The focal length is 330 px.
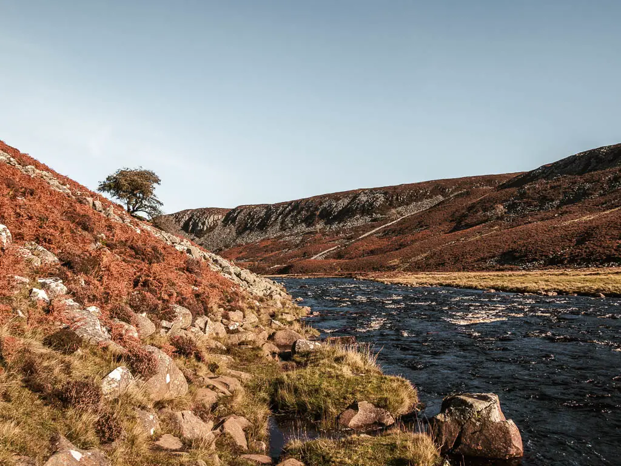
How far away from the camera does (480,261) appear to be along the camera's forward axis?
59.9 meters

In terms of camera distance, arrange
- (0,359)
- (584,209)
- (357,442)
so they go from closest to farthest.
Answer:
(0,359)
(357,442)
(584,209)

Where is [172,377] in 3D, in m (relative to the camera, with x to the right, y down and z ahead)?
(-3.43, 3.60, 8.33)

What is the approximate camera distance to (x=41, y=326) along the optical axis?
7750mm

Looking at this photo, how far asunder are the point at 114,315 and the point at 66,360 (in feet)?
11.4

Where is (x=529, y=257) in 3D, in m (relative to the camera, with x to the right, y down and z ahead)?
(34.84, 3.90, 53.19)

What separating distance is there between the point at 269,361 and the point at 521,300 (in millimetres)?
26133

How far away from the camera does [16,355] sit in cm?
642

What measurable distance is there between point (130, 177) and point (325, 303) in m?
24.9

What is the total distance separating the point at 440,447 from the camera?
727cm

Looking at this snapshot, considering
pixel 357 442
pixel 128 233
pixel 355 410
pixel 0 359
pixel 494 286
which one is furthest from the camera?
pixel 494 286

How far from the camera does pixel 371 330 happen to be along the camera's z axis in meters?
19.8

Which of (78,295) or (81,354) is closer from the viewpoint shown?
(81,354)

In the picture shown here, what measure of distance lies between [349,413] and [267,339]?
314 inches

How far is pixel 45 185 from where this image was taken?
16750 millimetres

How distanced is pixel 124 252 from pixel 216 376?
8.54 m

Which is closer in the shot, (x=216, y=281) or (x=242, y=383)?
(x=242, y=383)

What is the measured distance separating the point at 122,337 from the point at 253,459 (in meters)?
4.95

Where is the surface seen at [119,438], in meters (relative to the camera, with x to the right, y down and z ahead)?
(-3.28, 3.53, 5.73)

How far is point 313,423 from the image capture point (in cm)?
891

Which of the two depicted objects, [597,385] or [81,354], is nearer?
[81,354]

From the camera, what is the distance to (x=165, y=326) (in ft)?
39.4

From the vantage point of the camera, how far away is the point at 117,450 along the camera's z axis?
544 cm
